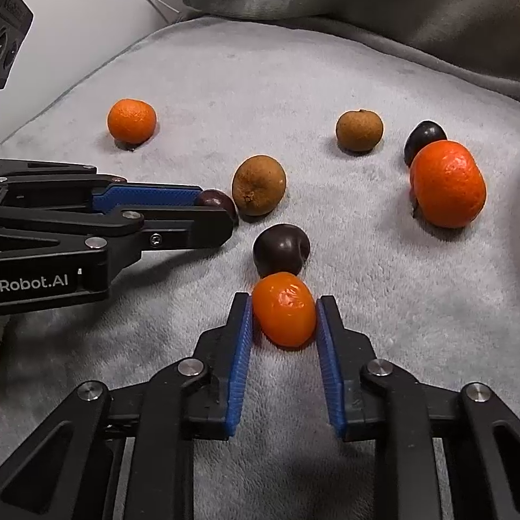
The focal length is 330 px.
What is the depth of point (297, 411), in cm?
10.3
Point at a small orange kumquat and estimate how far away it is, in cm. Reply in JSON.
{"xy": [284, 315], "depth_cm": 11.3}
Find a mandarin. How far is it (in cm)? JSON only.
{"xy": [448, 184], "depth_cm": 12.5}
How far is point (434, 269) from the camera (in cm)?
13.3
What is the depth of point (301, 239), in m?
0.137
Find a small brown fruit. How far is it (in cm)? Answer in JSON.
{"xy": [359, 130], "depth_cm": 17.3}
